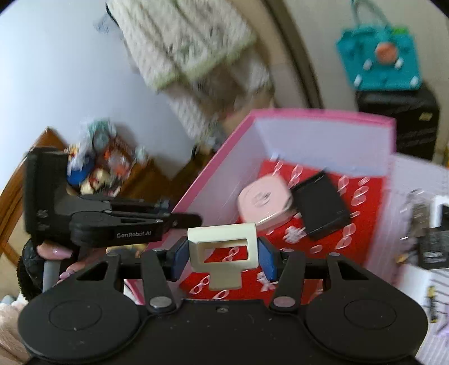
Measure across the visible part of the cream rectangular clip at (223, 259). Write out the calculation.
Actual span: about 4.2 cm
Endpoints: (221, 225), (226, 289)
Apparent span = sqrt((226 - 221)^2 + (289 - 225)^2) = 64 px
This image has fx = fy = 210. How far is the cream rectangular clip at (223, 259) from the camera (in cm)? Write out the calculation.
Depth = focal length * actual span / apparent span = 210 * 4.2 / 64 = 13.8 cm
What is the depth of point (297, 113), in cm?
25.0
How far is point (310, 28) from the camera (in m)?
0.610
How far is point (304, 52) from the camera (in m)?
0.754
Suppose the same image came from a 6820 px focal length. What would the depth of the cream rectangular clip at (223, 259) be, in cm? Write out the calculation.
Depth = focal length * actual span / apparent span = 6820 * 4.2 / 64 = 447.6 cm
